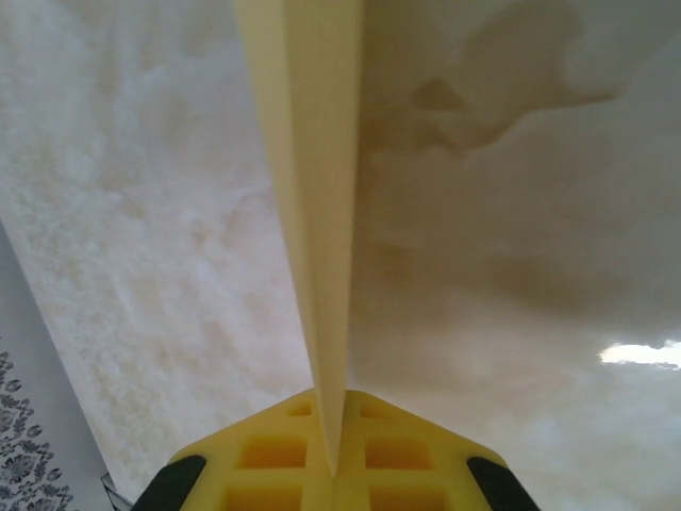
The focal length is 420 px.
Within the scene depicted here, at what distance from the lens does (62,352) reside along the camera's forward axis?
447 millimetres

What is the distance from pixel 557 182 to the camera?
0.10 m

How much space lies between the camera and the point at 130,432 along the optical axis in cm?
37.7

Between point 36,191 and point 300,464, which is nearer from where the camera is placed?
point 300,464

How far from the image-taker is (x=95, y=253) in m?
0.29

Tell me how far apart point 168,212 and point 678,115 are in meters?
0.20

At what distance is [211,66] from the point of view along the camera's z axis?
15.7cm

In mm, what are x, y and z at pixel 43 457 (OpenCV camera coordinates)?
(-340, 231, 484)

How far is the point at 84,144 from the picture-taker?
24.9 centimetres

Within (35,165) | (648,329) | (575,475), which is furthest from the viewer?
(35,165)

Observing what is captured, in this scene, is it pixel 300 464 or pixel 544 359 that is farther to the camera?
pixel 544 359

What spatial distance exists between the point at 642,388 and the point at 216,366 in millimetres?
193

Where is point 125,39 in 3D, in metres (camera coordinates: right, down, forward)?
(-0.095, -0.100, 0.188)

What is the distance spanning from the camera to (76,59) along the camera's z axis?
0.22 m

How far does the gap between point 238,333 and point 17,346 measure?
422 millimetres

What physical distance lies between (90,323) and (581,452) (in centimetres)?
36.0

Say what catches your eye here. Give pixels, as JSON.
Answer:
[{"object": "folded yellow paper", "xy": [315, 202]}]

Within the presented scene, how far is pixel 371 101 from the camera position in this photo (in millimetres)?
120
